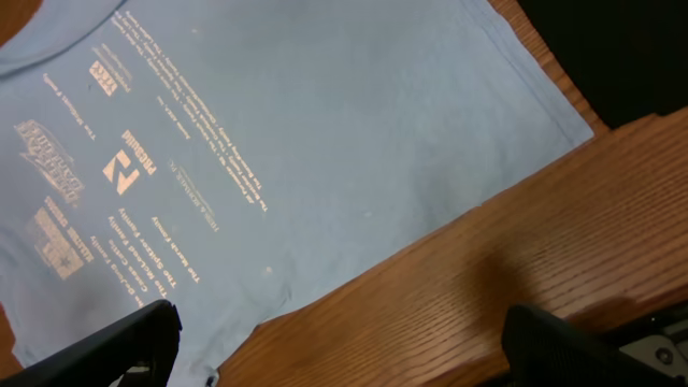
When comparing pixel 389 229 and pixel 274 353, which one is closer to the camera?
pixel 389 229

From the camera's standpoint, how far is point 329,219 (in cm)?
32.4

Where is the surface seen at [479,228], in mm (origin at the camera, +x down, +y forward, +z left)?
(30, 287, -115)

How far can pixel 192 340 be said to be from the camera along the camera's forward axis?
1.297 feet

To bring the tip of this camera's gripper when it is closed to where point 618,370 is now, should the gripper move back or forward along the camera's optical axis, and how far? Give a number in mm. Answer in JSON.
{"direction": "back", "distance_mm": 36}

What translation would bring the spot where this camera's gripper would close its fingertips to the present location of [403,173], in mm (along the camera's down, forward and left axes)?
(-51, 204, -54)

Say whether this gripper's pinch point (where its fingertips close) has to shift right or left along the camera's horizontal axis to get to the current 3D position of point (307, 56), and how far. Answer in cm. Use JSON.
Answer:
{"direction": "left", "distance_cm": 2.9}

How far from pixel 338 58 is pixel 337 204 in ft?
0.42

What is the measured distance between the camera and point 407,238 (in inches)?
12.03

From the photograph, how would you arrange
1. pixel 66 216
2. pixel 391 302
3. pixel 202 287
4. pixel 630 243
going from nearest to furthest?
pixel 630 243 → pixel 391 302 → pixel 202 287 → pixel 66 216

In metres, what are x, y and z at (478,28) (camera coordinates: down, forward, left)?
(-0.125, 0.265, -0.106)

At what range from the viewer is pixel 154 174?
37.5 cm

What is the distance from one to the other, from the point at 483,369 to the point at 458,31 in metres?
0.27

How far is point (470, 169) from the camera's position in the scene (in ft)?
0.93

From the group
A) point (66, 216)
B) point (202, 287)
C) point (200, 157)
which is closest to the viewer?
point (200, 157)

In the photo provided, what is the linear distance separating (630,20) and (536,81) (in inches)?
2.53

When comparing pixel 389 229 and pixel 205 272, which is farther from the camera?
pixel 205 272

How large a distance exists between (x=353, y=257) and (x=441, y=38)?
0.20 metres

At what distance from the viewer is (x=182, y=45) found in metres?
0.34

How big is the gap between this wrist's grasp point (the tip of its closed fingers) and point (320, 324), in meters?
0.27

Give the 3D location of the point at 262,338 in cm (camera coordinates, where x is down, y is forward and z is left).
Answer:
(15.4, 36.7, 8.2)

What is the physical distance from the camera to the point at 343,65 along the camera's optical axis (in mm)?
299

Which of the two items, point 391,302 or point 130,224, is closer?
point 391,302

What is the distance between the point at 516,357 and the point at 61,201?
510mm

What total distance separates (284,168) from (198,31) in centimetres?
15.7

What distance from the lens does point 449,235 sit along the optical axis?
0.29m

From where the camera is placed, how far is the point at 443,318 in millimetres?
307
